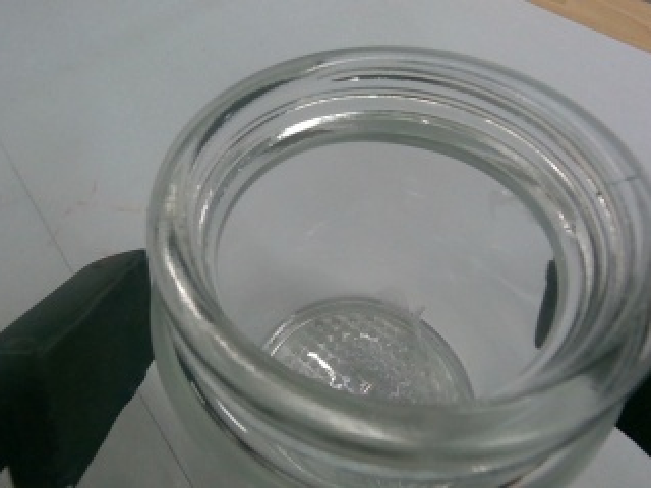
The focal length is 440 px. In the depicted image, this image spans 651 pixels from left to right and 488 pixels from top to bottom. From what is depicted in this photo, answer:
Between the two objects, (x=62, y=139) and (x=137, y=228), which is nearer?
(x=137, y=228)

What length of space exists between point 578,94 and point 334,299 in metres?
0.17

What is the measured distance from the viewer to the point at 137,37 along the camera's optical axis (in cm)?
26.0

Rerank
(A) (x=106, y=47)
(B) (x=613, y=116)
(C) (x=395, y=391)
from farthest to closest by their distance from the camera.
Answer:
(A) (x=106, y=47) → (B) (x=613, y=116) → (C) (x=395, y=391)

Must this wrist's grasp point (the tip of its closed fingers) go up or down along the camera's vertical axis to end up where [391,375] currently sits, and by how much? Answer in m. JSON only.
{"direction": "down", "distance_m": 0.033}

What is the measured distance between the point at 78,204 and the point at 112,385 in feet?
0.46

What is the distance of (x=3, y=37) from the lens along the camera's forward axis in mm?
261

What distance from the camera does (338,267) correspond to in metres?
0.17

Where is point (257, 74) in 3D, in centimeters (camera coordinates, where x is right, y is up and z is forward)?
(-3.6, 9.0, 23.2)

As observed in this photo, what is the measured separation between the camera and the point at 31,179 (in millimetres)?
194

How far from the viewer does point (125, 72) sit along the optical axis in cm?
24.0

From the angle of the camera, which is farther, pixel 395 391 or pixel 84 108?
pixel 84 108

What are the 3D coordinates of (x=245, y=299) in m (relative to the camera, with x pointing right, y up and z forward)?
(-0.030, -0.021, 0.162)

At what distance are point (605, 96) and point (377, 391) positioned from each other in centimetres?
19.7

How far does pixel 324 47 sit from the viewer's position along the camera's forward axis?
25.3 centimetres

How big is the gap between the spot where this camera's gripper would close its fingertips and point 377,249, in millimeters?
66

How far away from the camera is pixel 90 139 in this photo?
8.22 inches

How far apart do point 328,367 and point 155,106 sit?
6.42 inches

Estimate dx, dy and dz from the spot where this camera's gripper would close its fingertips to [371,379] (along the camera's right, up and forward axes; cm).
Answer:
(0.9, -3.4, 2.1)

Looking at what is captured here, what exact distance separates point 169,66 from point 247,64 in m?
0.04

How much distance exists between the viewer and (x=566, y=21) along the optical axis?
10.49 inches

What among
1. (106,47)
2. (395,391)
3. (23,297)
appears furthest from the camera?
(106,47)

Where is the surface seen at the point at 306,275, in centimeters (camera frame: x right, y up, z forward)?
(-0.7, -1.2, 16.8)

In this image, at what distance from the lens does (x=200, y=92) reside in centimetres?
22.9

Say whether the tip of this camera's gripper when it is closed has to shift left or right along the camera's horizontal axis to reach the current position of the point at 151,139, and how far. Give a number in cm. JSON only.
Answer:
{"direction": "left", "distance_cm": 8.8}

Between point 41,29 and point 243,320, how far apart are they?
243mm

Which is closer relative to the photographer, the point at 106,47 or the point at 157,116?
the point at 157,116
